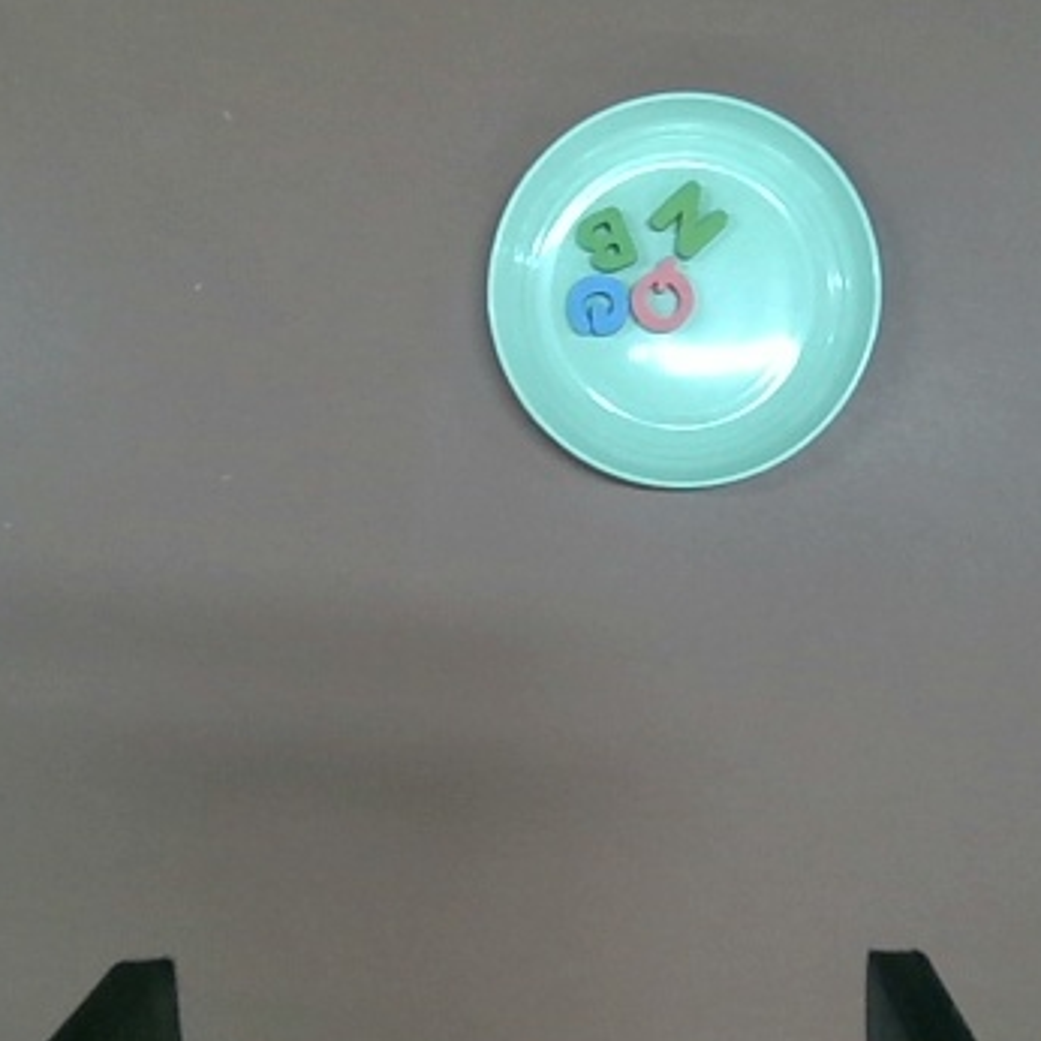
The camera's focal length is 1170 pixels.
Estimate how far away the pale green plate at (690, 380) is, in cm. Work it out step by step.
Physical size ≈ 19.8 cm
Edge pixels: (488, 290), (880, 290)
Size in the image = 880 - 488 = 392 px
Distance from the camera = focal length · physical size / size in the image = 1170 · 19.8 / 392 = 59.1 cm
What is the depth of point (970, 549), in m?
0.610
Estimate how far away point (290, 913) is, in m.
0.631
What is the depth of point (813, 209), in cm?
59.1
